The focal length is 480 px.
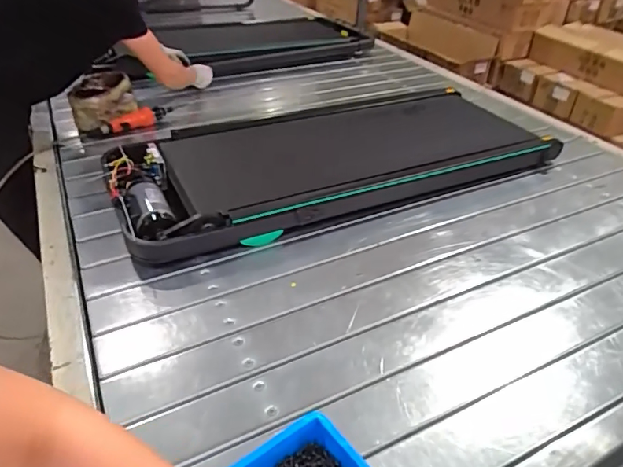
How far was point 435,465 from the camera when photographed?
664 millimetres

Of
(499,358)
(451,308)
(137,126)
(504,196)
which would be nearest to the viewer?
(499,358)

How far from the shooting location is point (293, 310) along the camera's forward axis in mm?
891

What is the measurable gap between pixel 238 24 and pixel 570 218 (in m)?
1.625

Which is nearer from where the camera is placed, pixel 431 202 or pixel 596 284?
pixel 596 284

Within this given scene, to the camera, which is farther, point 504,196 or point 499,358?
point 504,196

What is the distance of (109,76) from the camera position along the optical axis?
1.407m

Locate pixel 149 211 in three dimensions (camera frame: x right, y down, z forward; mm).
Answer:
(-322, -45, 949)

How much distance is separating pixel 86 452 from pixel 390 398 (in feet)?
1.713

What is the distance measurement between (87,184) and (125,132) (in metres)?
0.286

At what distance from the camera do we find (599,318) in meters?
0.887

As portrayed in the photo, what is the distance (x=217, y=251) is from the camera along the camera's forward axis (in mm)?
983

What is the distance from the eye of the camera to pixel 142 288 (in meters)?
0.923

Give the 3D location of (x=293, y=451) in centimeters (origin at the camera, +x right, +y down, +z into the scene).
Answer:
(-2.4, 28.8, 62.8)

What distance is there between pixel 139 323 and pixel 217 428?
0.262 meters

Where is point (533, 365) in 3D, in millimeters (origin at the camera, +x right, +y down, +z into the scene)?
(373, 221, 799)

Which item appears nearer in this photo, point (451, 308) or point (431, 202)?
point (451, 308)

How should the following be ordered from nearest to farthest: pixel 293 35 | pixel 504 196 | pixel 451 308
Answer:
pixel 451 308
pixel 504 196
pixel 293 35

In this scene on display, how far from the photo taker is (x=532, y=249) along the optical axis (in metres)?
1.058

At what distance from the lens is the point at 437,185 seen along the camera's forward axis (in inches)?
46.66

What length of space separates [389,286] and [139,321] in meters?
0.478

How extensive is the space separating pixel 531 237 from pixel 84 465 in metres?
1.027

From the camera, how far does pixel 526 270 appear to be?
1.001 m
